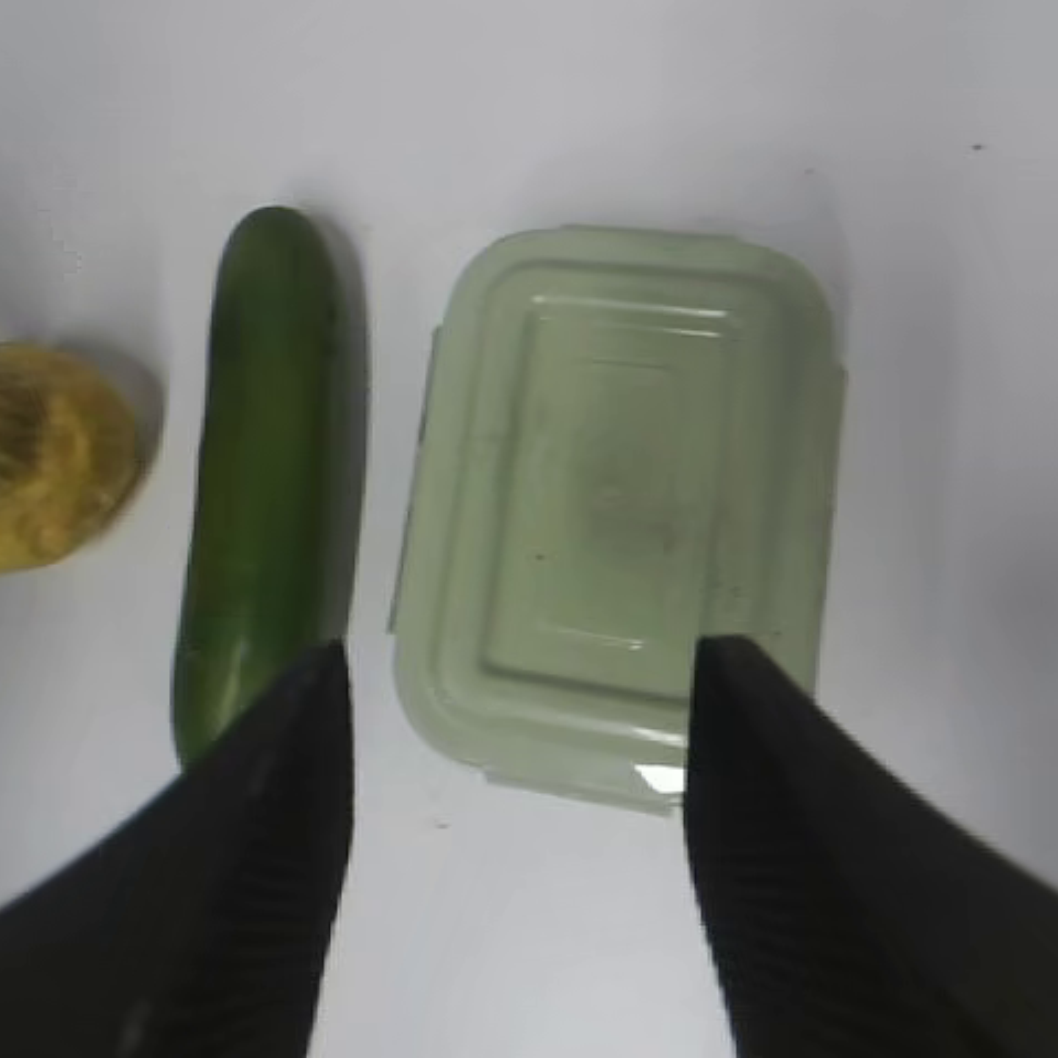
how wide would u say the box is Close to 0.106 m.
